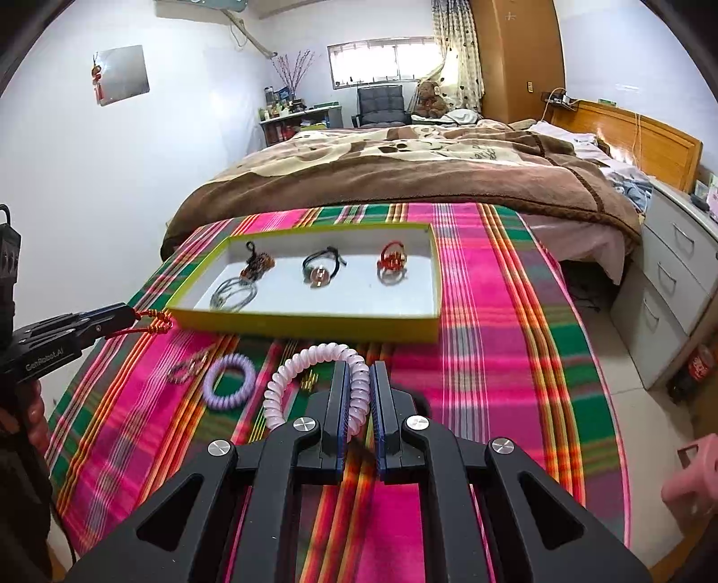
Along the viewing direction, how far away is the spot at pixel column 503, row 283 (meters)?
0.256 m, roughly.
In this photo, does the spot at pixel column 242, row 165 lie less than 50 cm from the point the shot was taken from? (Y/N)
N.
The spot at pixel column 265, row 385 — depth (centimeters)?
I'd say 20.5 cm.
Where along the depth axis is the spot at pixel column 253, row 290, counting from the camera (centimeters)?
Roughly 29.8 cm from the viewpoint.
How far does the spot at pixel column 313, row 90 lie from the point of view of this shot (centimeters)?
About 228.5 cm.
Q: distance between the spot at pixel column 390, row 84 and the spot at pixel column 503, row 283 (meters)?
roughly 2.913 m
